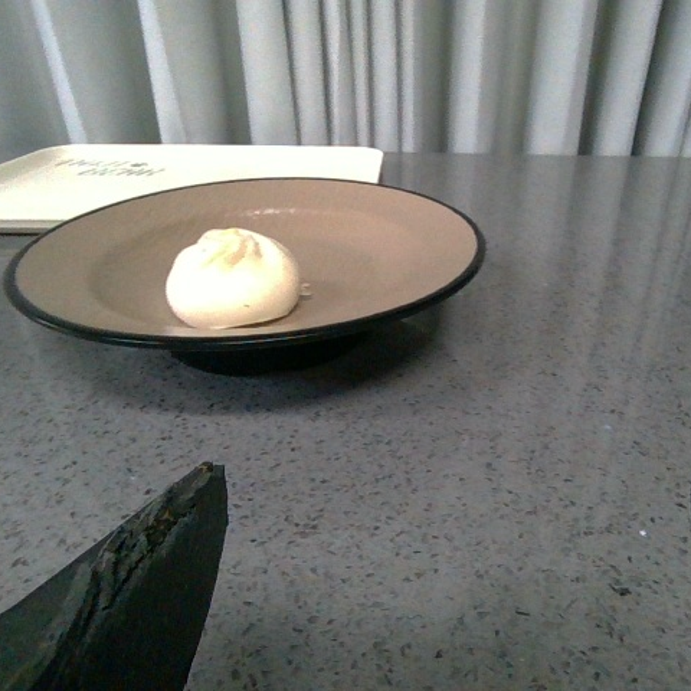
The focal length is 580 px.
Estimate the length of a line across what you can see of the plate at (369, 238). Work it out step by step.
True size ~ 19.5 cm
Edge pixels: (8, 296), (482, 260)
Size in the image = sqrt((482 - 8)**2 + (296 - 260)**2) = 475 px
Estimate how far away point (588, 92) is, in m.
0.688
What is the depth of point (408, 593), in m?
0.165
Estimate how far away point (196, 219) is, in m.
0.345
